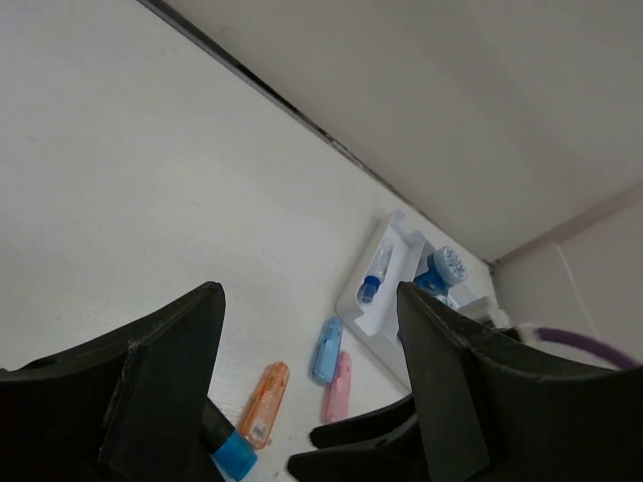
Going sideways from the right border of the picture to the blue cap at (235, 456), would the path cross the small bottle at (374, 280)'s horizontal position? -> yes
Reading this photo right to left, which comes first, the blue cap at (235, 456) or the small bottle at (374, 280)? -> the small bottle
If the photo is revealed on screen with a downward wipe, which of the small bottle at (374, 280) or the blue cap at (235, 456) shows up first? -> the small bottle
